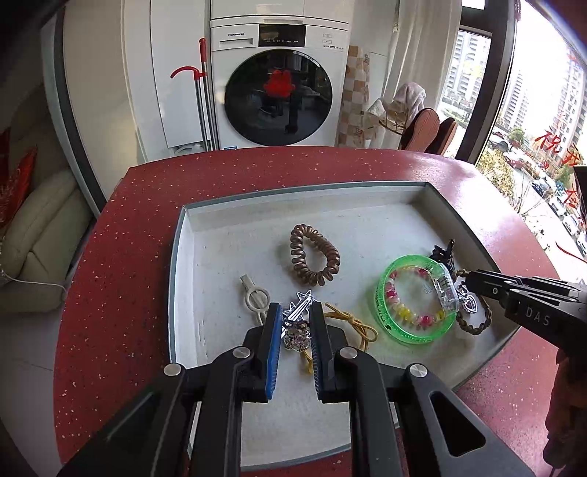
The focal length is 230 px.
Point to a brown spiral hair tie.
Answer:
(312, 257)

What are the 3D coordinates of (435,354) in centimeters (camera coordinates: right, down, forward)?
(11.4, 8.5, 14.5)

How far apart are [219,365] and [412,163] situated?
0.42 meters

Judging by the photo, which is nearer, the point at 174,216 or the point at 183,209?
the point at 183,209

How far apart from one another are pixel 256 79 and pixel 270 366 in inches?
41.17

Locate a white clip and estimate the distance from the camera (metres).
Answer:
[254,297], 0.170 metres

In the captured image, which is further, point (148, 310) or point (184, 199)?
point (184, 199)

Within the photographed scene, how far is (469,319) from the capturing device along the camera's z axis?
6.45 inches

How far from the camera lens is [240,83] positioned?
0.75 metres

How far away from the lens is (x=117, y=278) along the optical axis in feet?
0.58

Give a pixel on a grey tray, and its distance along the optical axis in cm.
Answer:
(176,257), 15.8 cm

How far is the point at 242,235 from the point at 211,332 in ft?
0.32

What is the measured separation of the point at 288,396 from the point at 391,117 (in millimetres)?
984

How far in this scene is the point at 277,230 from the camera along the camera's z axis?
21.9cm

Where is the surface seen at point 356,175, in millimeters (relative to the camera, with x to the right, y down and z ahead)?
(86, -108, 304)

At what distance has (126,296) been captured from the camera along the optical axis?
16.8 cm

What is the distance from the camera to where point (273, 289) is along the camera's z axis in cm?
17.9

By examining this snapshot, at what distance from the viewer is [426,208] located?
0.840ft

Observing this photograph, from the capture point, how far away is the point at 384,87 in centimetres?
93.1

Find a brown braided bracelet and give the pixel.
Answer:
(473, 324)

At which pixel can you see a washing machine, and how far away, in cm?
(278, 84), 78.9 cm

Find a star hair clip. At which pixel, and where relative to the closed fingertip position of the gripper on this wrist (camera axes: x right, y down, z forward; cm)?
[301,304], offset (0.4, 0.5, 3.5)
